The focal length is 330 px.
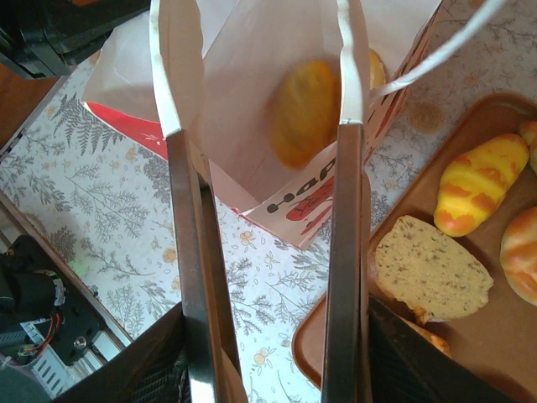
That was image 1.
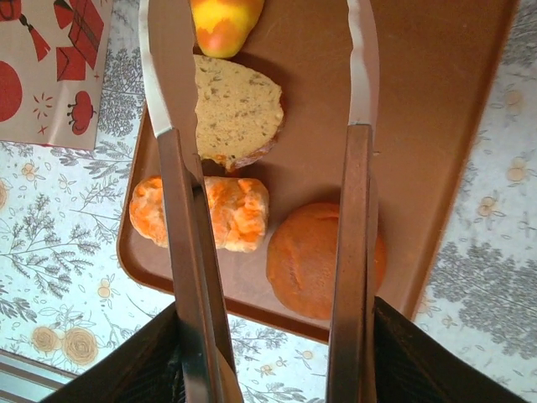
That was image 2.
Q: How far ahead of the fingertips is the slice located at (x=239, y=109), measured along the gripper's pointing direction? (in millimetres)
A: 194 mm
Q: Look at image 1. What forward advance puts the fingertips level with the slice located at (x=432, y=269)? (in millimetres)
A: 189 mm
